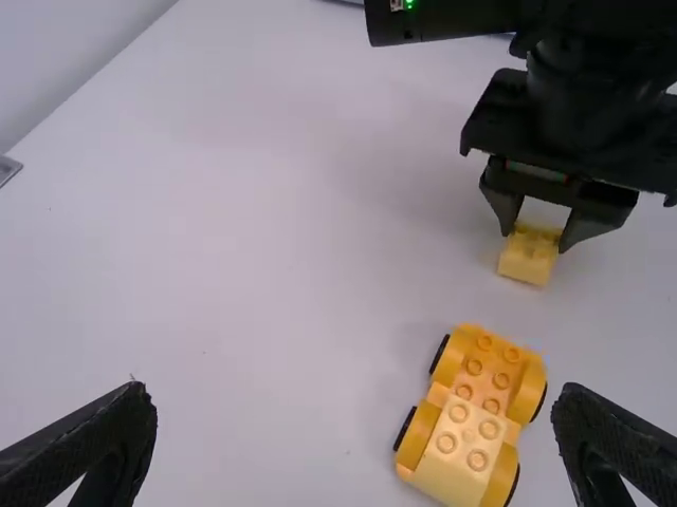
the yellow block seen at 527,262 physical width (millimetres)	32
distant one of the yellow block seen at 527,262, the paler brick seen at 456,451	yellow block
